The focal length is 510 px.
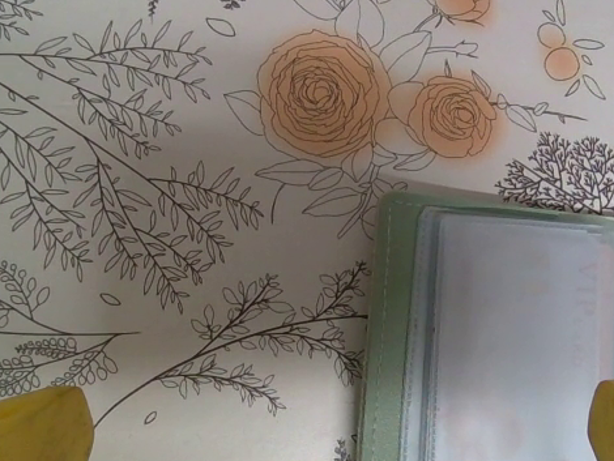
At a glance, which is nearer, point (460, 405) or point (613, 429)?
point (613, 429)

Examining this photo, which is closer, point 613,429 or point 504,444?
point 613,429

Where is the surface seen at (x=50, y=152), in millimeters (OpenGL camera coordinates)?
(-71, 22, -144)

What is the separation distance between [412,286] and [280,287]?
39 mm

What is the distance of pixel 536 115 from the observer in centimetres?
15.9

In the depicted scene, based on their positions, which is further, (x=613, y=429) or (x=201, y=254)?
(x=201, y=254)

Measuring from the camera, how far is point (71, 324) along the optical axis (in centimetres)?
14.1

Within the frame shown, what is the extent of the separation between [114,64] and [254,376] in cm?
9.7

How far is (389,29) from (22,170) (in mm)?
115

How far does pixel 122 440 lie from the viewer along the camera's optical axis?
140 mm

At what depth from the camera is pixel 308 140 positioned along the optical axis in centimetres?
15.1

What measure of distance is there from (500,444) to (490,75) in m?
0.114

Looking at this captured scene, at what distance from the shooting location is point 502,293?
0.153 meters

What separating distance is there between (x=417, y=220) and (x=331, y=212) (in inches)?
1.01

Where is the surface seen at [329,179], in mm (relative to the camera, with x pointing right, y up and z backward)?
(7, 15, -151)

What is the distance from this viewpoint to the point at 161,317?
143 millimetres

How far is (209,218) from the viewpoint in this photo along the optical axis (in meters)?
0.146

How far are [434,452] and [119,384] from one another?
91mm

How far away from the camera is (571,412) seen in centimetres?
15.1

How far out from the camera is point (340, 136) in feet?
0.499

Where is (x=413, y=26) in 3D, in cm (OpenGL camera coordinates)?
(3.4, 6.4, -15.7)
